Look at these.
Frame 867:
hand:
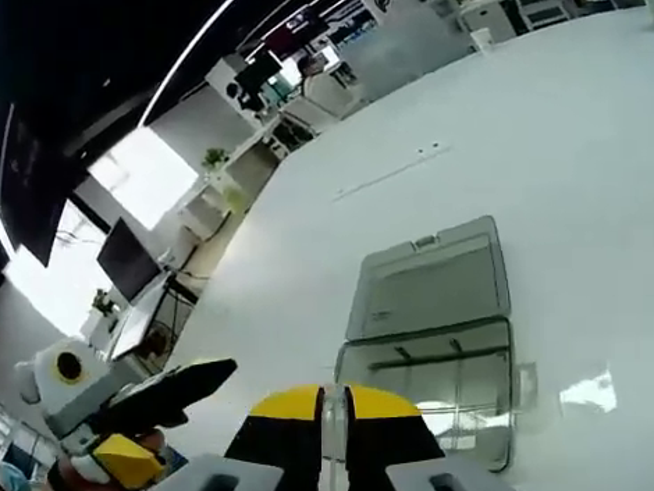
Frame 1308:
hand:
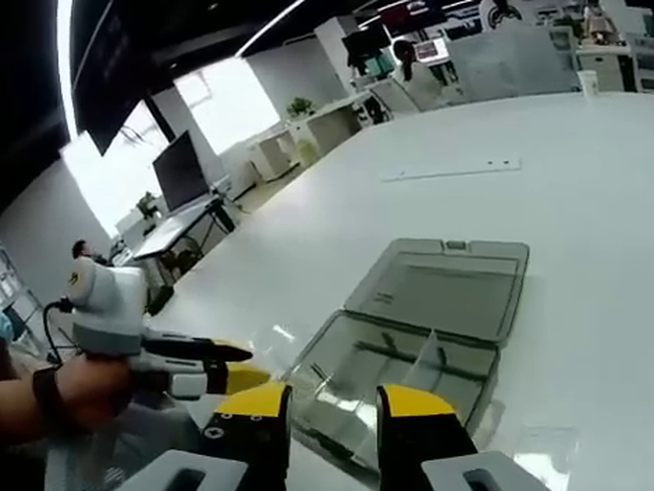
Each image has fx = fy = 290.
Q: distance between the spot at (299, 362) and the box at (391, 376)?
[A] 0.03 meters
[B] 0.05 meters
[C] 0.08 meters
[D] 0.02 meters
[C]

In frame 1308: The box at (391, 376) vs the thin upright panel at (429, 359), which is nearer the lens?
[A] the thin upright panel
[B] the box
[A]

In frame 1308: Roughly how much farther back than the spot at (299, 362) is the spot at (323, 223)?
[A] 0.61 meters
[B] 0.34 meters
[B]

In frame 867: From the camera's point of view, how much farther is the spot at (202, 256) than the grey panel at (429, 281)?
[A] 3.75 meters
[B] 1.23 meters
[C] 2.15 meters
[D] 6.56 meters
[A]

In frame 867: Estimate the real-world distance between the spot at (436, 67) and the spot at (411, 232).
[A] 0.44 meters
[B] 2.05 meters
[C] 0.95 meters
[C]

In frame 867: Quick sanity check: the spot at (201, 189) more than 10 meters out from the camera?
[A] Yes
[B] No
[B]

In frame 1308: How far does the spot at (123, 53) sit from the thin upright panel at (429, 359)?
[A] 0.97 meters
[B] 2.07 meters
[A]

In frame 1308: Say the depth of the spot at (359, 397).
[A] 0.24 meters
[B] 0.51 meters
[A]

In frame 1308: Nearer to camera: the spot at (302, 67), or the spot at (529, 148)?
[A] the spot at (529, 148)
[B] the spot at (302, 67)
[A]

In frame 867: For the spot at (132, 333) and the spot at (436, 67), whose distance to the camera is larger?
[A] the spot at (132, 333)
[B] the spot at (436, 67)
[B]

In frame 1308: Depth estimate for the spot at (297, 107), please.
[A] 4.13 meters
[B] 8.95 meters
[A]

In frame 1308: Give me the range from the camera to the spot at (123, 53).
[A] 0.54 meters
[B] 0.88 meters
[A]

